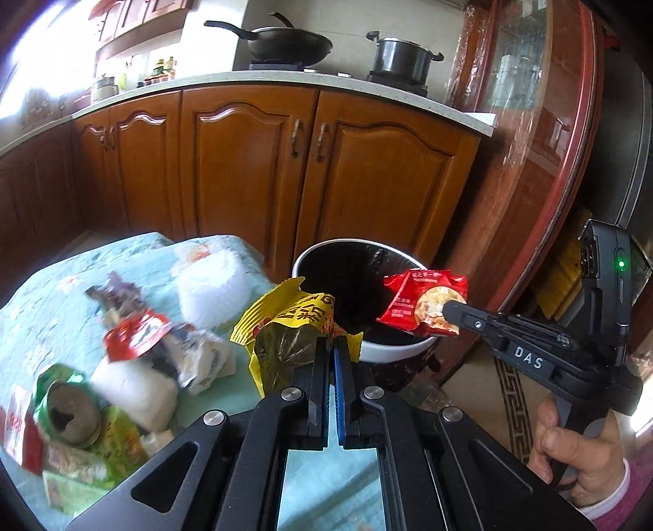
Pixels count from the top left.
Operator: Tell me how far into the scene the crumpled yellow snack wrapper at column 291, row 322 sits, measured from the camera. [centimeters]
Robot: Around 11.3 cm.
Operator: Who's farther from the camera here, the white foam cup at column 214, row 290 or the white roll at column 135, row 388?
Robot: The more distant is the white foam cup.
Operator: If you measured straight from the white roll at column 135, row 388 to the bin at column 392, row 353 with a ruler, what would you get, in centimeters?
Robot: It's about 24.4 cm.
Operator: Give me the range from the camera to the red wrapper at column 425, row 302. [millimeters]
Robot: Looks like 217 mm.
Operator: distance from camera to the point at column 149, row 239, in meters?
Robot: Approximately 0.428 m.
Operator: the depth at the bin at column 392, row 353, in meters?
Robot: About 0.245 m.
